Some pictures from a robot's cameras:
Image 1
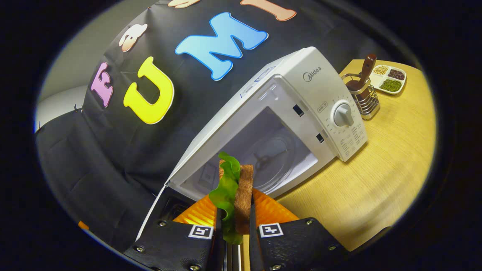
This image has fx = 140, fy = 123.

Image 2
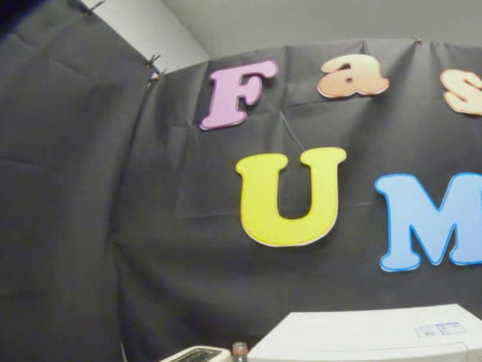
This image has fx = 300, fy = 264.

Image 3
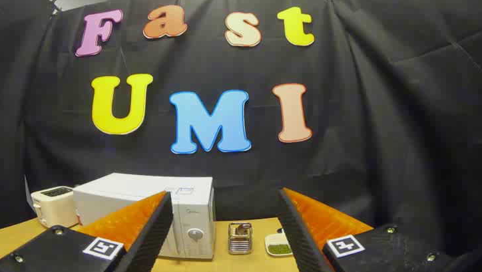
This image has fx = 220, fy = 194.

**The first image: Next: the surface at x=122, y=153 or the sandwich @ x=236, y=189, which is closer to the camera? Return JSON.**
{"estimate": "sandwich @ x=236, y=189"}

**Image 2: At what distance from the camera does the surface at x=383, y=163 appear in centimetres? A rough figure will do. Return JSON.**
{"estimate_cm": 83}

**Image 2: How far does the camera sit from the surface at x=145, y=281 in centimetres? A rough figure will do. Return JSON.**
{"estimate_cm": 95}

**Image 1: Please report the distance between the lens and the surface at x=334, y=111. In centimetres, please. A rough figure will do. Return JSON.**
{"estimate_cm": 16}

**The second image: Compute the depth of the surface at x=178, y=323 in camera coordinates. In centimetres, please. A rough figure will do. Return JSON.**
{"estimate_cm": 87}

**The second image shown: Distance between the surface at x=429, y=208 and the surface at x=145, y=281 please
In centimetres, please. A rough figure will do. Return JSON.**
{"estimate_cm": 98}

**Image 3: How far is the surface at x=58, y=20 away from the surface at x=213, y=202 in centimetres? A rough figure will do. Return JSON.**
{"estimate_cm": 153}

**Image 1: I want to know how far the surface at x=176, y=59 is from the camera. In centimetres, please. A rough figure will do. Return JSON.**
{"estimate_cm": 45}

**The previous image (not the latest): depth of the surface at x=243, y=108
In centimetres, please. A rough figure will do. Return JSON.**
{"estimate_cm": 112}

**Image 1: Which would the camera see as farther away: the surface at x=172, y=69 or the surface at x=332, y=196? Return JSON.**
{"estimate": "surface at x=172, y=69"}

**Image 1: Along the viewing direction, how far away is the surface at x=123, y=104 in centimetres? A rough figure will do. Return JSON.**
{"estimate_cm": 52}

